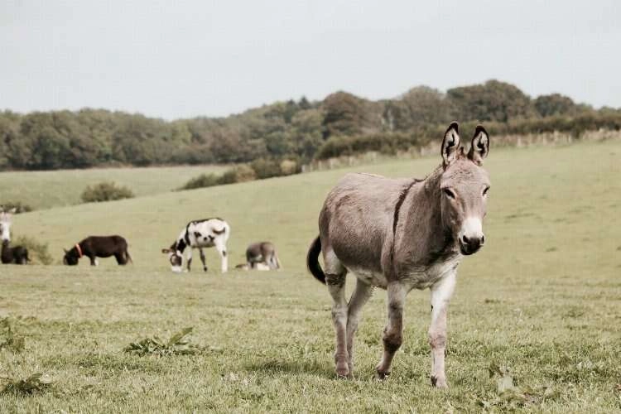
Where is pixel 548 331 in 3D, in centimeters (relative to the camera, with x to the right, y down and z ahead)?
(410, 214, 1242)

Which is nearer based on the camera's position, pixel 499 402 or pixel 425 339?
pixel 499 402

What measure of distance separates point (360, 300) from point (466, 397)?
255 cm

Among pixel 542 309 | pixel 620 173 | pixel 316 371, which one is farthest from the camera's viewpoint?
pixel 620 173

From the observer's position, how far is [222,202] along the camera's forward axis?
64375mm

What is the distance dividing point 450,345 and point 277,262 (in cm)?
2702

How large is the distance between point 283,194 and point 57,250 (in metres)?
22.4

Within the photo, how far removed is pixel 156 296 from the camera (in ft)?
66.5

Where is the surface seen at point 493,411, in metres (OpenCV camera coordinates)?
(1.61, 1.79, 6.34)

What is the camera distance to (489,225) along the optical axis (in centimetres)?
4609

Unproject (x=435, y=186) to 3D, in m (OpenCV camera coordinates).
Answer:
(1.36, -0.22, 7.80)

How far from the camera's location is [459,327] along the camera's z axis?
510 inches

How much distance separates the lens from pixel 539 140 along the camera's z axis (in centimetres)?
7625

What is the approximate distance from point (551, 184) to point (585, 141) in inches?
822

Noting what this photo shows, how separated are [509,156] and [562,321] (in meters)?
58.5

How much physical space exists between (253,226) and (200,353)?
44.3m

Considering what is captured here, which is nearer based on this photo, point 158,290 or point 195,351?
point 195,351

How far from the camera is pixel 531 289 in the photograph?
23.5 m

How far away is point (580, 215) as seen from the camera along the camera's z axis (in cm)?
4522

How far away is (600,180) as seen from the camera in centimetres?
5331

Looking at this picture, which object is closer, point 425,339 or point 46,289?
point 425,339

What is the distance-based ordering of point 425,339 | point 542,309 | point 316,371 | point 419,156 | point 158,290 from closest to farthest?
point 316,371, point 425,339, point 542,309, point 158,290, point 419,156

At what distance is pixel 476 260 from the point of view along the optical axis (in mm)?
38406
